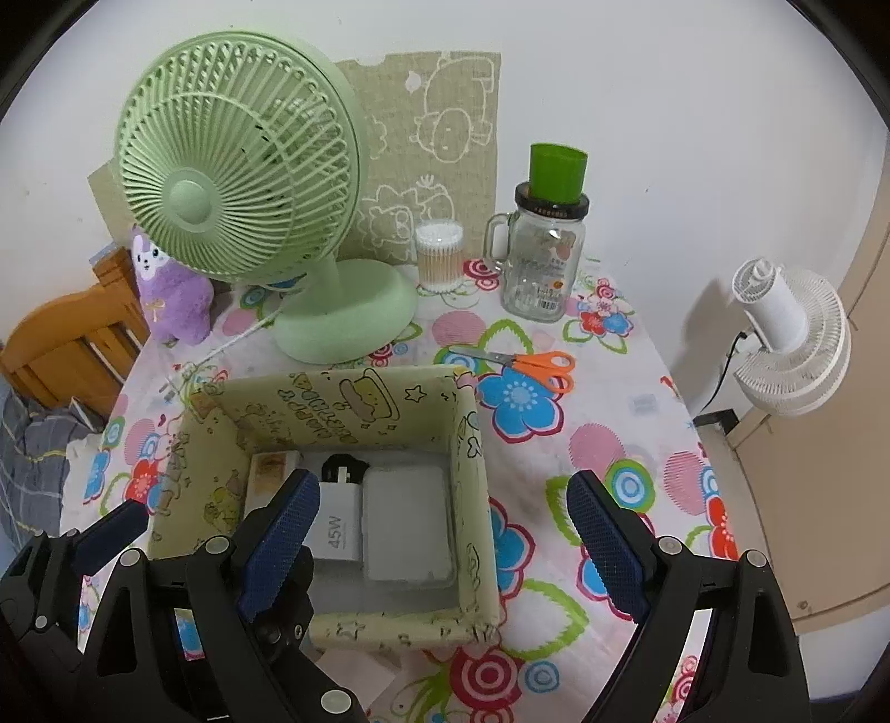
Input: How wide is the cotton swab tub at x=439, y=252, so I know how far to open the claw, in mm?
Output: ~53 mm
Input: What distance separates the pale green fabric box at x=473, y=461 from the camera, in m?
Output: ~0.168 m
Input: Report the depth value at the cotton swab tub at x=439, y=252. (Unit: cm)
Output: ~36.1 cm
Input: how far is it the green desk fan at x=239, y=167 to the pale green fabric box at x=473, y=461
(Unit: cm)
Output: ~20.9 cm
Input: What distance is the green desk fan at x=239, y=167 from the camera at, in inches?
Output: ~5.5 in
